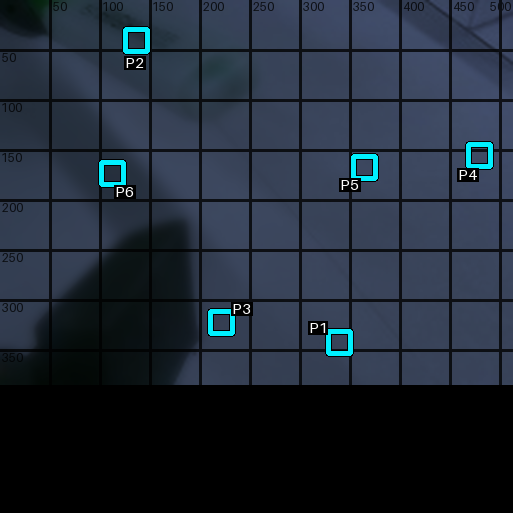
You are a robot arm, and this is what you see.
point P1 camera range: 171 millimeters
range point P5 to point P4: 52 millimeters
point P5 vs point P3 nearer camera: point P3
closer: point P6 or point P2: point P2
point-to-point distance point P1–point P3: 40 millimeters
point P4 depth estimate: 221 millimeters
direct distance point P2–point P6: 78 millimeters
